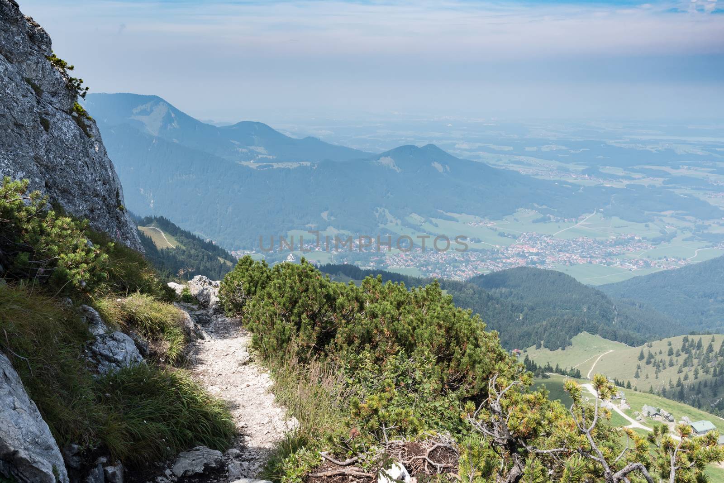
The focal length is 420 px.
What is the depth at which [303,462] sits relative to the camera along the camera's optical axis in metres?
5.59

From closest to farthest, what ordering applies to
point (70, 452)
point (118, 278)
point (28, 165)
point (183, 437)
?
point (70, 452), point (183, 437), point (118, 278), point (28, 165)

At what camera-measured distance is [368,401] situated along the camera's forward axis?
19.3 feet

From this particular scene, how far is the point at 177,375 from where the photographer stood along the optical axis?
7.34 meters

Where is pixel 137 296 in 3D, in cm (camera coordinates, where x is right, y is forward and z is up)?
(-506, 955, -124)

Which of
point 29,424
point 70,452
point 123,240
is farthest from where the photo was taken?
point 123,240

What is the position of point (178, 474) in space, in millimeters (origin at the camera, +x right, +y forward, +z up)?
(-2393, 5543, -3040)

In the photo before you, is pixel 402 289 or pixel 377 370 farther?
pixel 402 289

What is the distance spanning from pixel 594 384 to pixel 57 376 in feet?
21.2

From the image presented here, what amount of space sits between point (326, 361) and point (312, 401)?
1802 mm

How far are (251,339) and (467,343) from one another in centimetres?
501

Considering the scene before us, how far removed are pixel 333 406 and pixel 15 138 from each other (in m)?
12.0

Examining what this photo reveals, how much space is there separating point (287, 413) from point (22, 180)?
5723mm

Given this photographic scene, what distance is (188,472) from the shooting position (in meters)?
5.62

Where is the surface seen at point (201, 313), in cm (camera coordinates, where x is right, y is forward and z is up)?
(-512, 1352, -229)

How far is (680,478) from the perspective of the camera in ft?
12.4

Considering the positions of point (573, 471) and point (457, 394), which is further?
point (457, 394)

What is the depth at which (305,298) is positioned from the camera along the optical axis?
10570 millimetres

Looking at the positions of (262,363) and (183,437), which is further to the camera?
(262,363)

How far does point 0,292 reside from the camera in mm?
5309

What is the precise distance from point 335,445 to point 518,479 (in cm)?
242

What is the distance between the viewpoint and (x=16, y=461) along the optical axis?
356cm

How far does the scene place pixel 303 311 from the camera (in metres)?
10.5
